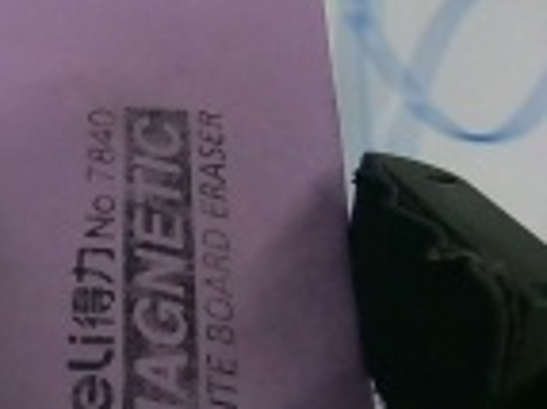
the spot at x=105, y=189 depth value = 9.1 centimetres
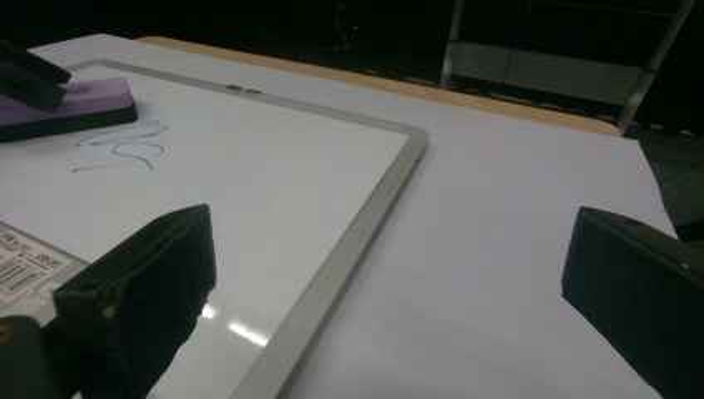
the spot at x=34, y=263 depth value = 18.9 centimetres
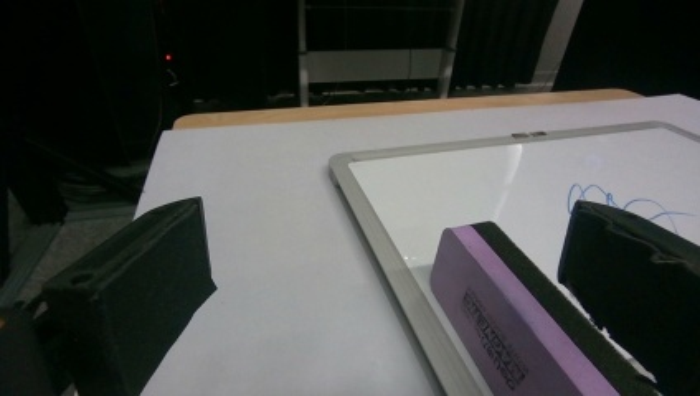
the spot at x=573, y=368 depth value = 12.7 centimetres
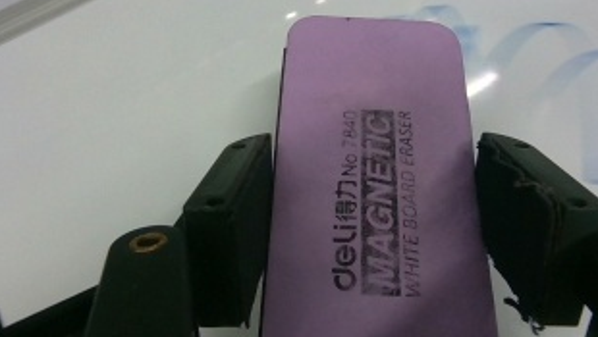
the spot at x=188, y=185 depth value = 14.4 centimetres
